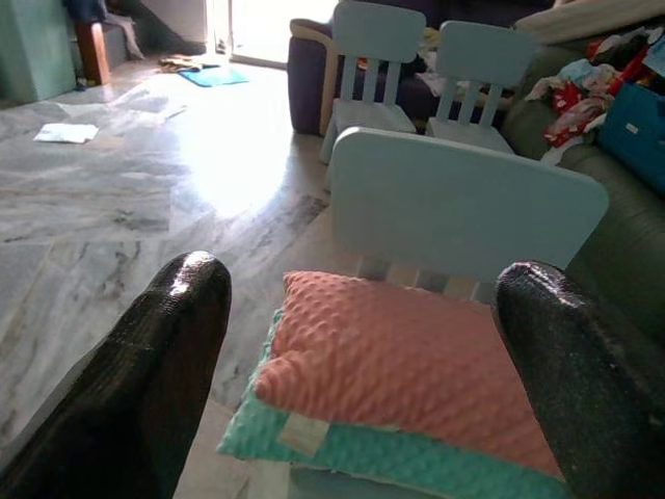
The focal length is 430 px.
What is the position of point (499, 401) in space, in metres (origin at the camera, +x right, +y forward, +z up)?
(0.180, 0.460, -0.167)

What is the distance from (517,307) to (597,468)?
3.4 cm

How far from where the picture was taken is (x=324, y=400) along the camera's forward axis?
45.3cm

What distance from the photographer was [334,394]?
17.93 inches

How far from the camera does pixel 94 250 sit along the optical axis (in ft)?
3.967

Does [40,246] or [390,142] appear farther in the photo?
[40,246]

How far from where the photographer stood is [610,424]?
0.064 metres

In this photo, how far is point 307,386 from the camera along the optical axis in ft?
1.502

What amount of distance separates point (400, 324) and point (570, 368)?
455 mm

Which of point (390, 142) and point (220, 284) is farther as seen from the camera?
point (390, 142)

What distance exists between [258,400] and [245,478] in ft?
1.276

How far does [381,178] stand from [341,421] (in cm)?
30.4

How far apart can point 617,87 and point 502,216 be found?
959mm

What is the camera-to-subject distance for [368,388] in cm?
45.8

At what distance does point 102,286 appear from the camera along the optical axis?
3.637 ft

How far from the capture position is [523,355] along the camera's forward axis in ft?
0.297

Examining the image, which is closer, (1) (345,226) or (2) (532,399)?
(2) (532,399)

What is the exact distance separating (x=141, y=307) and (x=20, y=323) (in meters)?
1.163

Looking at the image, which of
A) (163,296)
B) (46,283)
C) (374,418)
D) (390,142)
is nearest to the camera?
(163,296)

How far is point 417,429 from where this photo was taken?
1.488ft

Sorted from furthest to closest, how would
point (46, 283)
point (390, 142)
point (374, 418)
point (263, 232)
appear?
point (263, 232) > point (46, 283) > point (390, 142) > point (374, 418)

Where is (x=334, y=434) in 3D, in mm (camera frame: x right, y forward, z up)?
(0, 480, -211)

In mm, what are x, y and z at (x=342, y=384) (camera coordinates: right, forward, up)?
(9, 461, -148)
